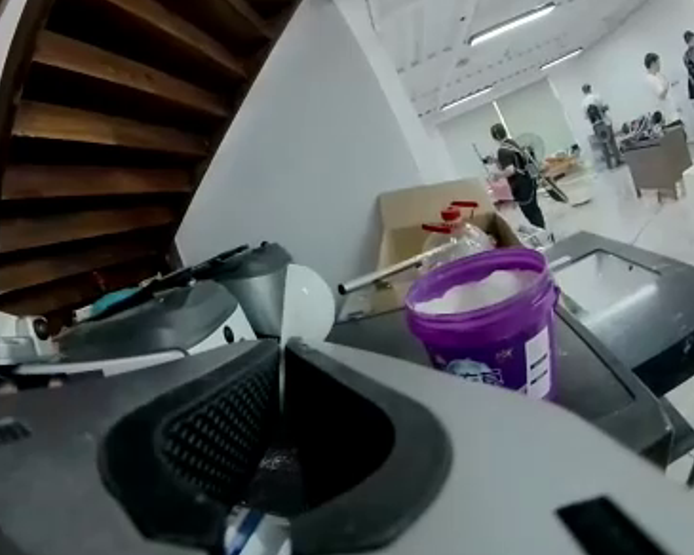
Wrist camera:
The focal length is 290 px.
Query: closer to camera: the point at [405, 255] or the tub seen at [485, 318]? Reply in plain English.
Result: Between the point at [405, 255] and the tub seen at [485, 318], the lens is nearest to the tub seen at [485, 318].
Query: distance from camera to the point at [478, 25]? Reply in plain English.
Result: The depth of the point at [478, 25] is 2.559 meters.
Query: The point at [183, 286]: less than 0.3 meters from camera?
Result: Nope
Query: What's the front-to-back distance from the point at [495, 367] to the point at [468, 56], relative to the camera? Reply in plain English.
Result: Seen from the camera, the point at [468, 56] lies further off than the point at [495, 367] by about 2.730 meters.
